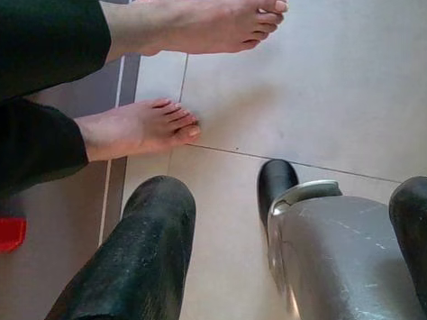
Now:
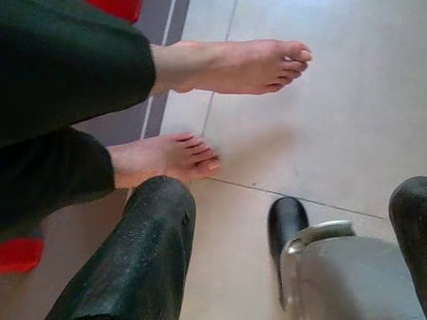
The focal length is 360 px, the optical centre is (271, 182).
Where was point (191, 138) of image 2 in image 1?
[168, 103]
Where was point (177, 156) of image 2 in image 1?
[154, 124]
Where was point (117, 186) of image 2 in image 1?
[91, 159]
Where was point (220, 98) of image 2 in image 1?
[195, 58]
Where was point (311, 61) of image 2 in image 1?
[287, 12]
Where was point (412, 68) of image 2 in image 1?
[399, 16]
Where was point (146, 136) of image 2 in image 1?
[121, 104]
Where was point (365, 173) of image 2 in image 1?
[352, 131]
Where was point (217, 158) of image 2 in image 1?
[197, 123]
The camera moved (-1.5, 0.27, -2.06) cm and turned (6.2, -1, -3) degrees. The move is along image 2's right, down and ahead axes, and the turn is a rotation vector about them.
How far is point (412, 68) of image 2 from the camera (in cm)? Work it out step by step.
Match in image 1: (399, 16)
Lens distortion: small
Without the rotation = (399, 16) rotated by (-6.2, 1, 3) degrees = (408, 67)
Parallax in x = 408 - 412 = -4 px, too small to triangulate
Depth by eye ≈ 65.3 cm
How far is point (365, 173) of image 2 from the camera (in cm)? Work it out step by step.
Match in image 1: (352, 131)
Lens distortion: small
Without the rotation = (352, 131) rotated by (-6.2, 1, 3) degrees = (359, 175)
Parallax in x = 359 - 365 = -6 px, too small to triangulate
Depth by eye ≈ 64.4 cm
